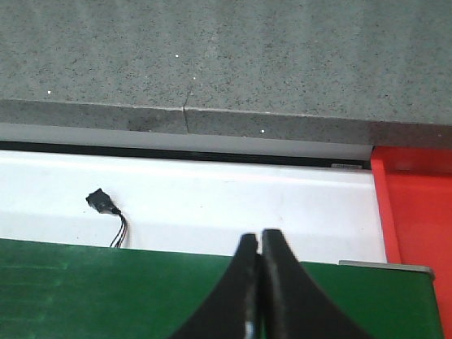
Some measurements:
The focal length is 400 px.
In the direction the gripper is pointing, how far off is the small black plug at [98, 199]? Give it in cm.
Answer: 32.7 cm
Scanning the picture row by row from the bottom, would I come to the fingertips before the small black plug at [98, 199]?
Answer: yes
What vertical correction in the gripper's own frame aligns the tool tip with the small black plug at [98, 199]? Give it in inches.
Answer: down 5.7 in
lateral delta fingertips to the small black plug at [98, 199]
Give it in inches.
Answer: left 7.4 in
